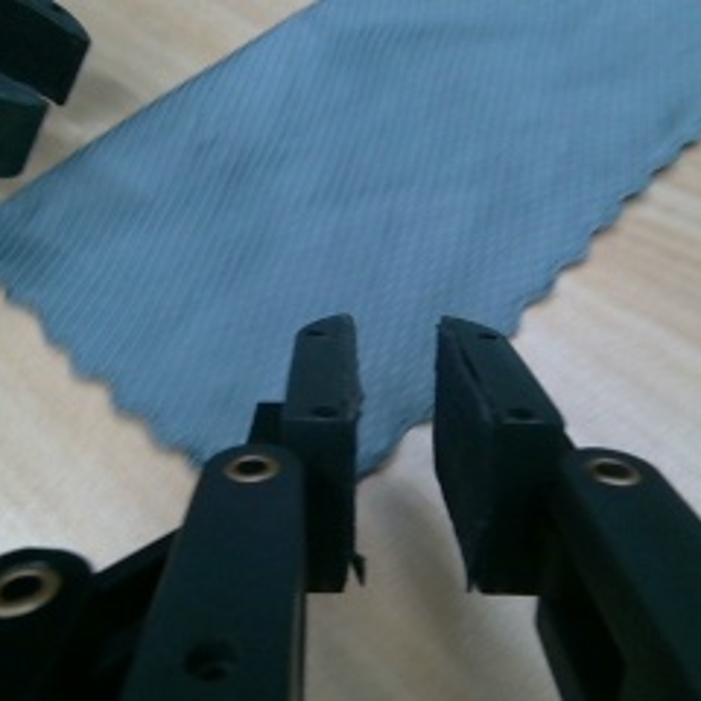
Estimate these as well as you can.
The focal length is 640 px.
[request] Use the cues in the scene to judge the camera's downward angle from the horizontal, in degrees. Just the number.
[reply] 58
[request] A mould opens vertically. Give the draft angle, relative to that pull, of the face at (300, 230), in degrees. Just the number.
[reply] 89
